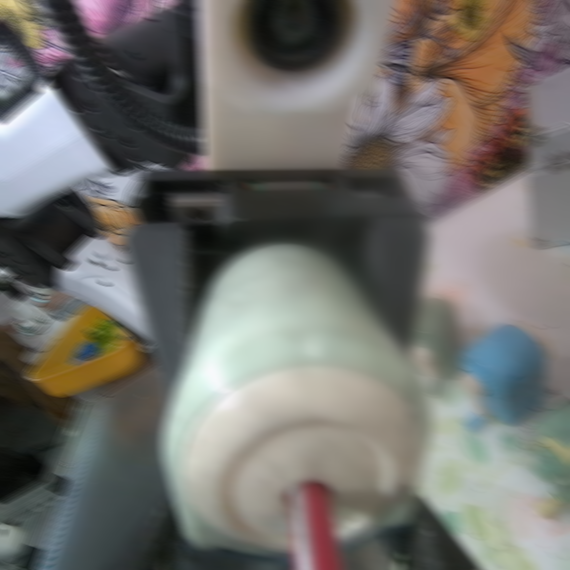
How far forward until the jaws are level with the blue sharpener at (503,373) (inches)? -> roughly 8 inches
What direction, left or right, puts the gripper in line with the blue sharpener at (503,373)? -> right
